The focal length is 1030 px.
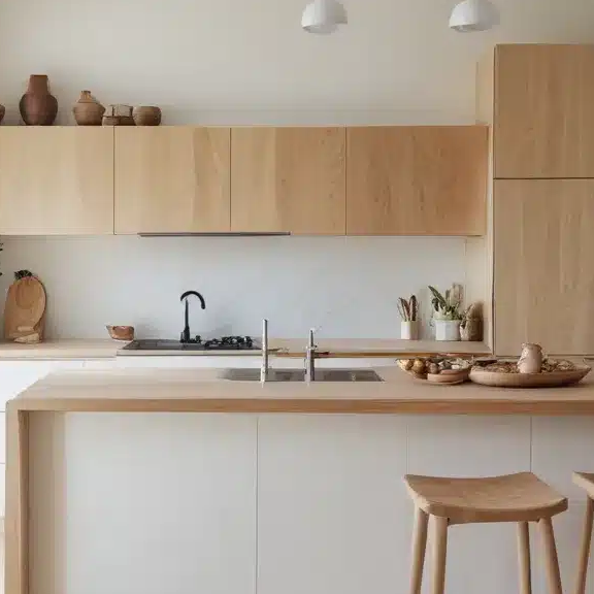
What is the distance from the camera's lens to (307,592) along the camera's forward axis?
3.30m

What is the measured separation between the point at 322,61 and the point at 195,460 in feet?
9.61

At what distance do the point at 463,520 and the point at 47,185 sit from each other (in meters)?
3.16

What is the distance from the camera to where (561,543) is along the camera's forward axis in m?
3.34

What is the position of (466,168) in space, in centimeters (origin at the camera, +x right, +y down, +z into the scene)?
(86, -65, 524)

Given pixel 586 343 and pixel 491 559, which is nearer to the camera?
pixel 491 559

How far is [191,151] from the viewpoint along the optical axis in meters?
5.17

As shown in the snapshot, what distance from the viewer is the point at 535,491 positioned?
295cm

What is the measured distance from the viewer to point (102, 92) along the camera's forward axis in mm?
5464

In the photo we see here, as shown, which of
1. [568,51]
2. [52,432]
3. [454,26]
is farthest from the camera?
[568,51]

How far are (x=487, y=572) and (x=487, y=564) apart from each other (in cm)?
3

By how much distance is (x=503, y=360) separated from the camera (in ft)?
12.6

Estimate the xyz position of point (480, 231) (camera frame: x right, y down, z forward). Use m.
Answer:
(0.93, -0.33, 5.25)

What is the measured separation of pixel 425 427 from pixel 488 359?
1.72 ft

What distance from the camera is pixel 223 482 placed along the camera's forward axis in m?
3.28

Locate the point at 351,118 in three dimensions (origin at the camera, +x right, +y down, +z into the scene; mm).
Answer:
(293, -972, 5565)

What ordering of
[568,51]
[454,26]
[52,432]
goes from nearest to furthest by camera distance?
[52,432], [454,26], [568,51]

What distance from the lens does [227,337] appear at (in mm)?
5445

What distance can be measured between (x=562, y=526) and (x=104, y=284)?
118 inches

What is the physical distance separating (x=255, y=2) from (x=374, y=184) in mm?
1224

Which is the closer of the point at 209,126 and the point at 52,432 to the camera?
the point at 52,432

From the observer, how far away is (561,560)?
3342 millimetres

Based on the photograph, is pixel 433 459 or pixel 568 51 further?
pixel 568 51
